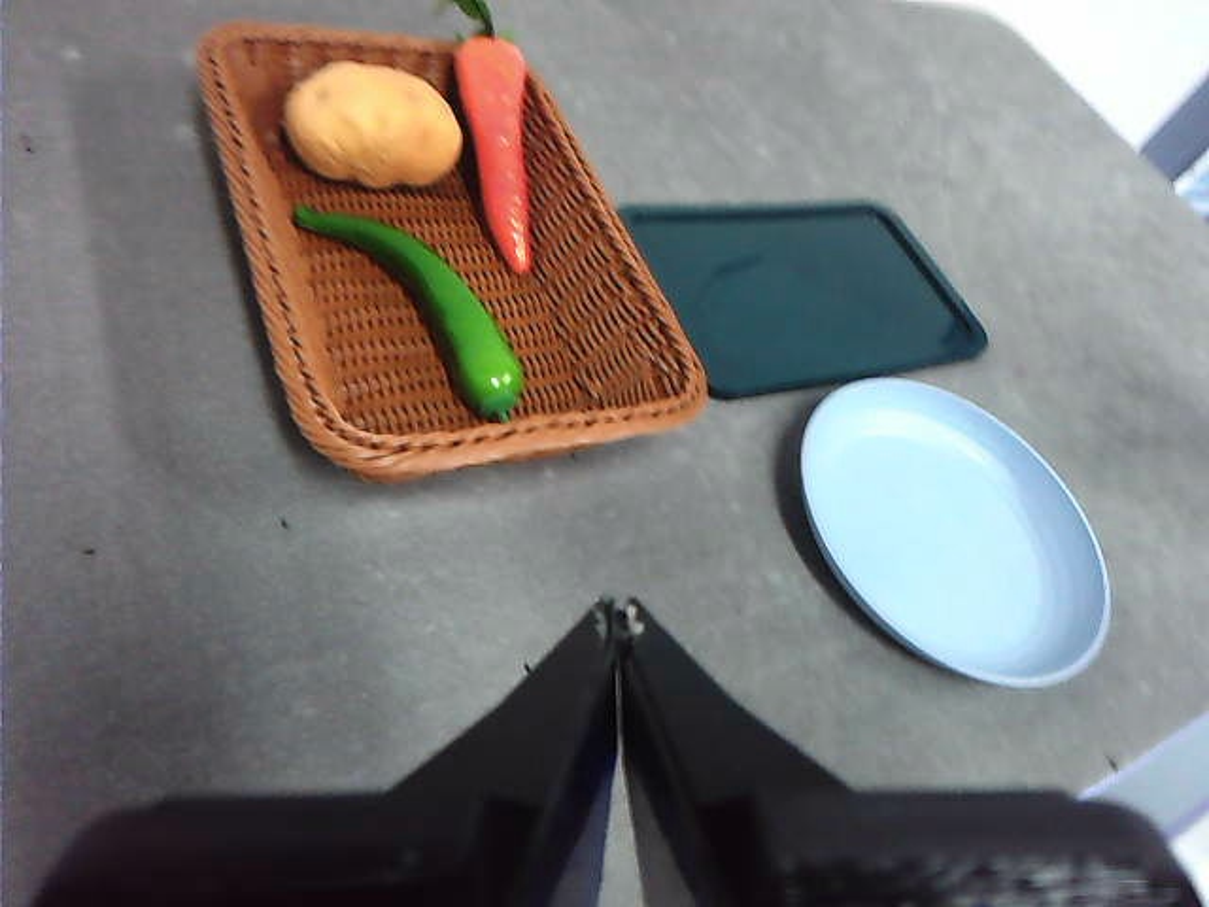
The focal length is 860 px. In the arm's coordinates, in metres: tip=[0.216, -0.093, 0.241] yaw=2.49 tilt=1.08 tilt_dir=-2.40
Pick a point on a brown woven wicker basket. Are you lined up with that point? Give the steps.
Brown woven wicker basket: at (255, 229)
Going straight down, the gripper lands: below the image
Gap right in the image ≈ -0.118 m
Gap up in the image ≈ 0.254 m
Image right, in the arm's axes = (cos(yaw), sin(yaw)) = (cos(2.49), sin(2.49)) = (-0.795, 0.606)
Image up, in the arm's axes = (-sin(yaw), cos(yaw)) = (-0.606, -0.795)
Move = gap right × image right + gap up × image up = -0.118 × (-0.795, 0.606) + 0.254 × (-0.606, -0.795) = (-0.060, -0.273) m
Goal = tip + move = (0.216, -0.093) + (-0.060, -0.273) = (0.156, -0.366) m
Length of the move = √((-0.060)² + (-0.273)²) = 0.280 m
Lined up (within 0.02 m)? 0.280 ≥ 0.02, so no
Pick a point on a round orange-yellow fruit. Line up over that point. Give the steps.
Round orange-yellow fruit: at (373, 123)
Going straight down, the gripper lands: below the image
Gap right in the image ≈ -0.085 m
Gap up in the image ≈ 0.356 m
Image right, in the arm's axes = (cos(yaw), sin(yaw)) = (cos(2.49), sin(2.49)) = (-0.795, 0.606)
Image up, in the arm's axes = (-sin(yaw), cos(yaw)) = (-0.606, -0.795)
Move = gap right × image right + gap up × image up = -0.085 × (-0.795, 0.606) + 0.356 × (-0.606, -0.795) = (-0.148, -0.335) m
Goal = tip + move = (0.216, -0.093) + (-0.148, -0.335) = (0.068, -0.428) m
Length of the move = √((-0.148)² + (-0.335)²) = 0.366 m
Lined up to begin with (within 0.02 m)? 0.366 ≥ 0.02, so no
